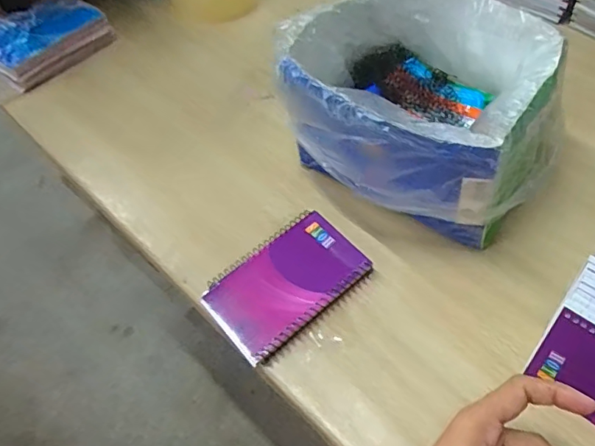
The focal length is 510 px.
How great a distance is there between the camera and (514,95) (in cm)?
37.7

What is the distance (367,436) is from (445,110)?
330mm

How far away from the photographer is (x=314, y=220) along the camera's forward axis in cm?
49.9

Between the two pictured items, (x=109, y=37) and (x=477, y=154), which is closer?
(x=477, y=154)

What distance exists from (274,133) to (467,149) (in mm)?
280

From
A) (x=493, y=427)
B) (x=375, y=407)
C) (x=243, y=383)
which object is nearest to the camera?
(x=493, y=427)

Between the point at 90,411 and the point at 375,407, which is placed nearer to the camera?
the point at 375,407

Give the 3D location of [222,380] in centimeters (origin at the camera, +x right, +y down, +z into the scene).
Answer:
(-18.4, 40.6, 139.7)

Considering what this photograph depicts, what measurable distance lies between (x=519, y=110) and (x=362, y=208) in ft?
0.71

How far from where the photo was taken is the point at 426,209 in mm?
434

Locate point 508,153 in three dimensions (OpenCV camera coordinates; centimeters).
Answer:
(16.0, -5.2, 35.9)

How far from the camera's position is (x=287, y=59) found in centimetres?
43.6

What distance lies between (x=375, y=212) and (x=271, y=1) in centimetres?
43.6

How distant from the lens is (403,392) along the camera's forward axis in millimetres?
399

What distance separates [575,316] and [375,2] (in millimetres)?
353

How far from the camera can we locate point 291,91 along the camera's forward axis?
434 mm

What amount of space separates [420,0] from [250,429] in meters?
1.12

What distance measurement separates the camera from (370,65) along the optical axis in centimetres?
55.9

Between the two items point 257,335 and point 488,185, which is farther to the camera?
point 257,335

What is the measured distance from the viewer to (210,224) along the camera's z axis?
52.6 centimetres

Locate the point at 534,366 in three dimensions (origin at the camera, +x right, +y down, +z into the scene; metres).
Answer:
(0.188, 0.114, 0.382)

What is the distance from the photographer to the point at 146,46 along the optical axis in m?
0.75

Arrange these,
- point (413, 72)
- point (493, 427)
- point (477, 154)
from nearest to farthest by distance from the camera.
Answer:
point (493, 427) → point (477, 154) → point (413, 72)
